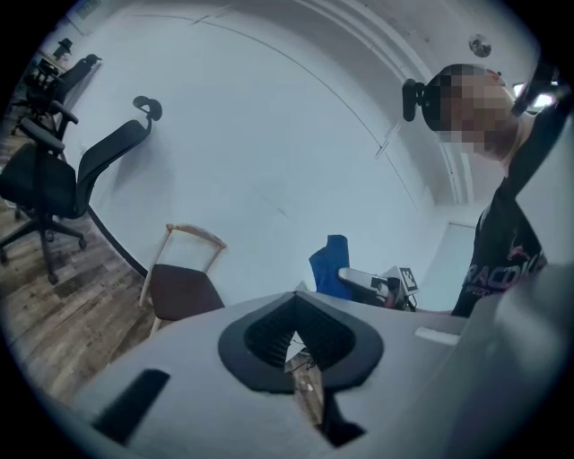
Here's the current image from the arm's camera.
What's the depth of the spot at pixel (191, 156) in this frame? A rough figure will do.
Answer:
From where the picture was taken, the spot at pixel (191, 156) is about 29 inches away.
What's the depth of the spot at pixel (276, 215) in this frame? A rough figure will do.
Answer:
From where the picture was taken, the spot at pixel (276, 215) is about 37 inches away.
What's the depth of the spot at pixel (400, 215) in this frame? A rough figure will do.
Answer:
From where the picture was taken, the spot at pixel (400, 215) is about 53 inches away.
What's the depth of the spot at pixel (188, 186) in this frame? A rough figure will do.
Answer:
From where the picture was taken, the spot at pixel (188, 186) is about 30 inches away.
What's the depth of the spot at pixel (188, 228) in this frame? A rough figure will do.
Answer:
From where the picture was taken, the spot at pixel (188, 228) is about 26 inches away.
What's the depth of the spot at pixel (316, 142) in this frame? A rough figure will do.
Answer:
From where the picture was taken, the spot at pixel (316, 142) is about 37 inches away.
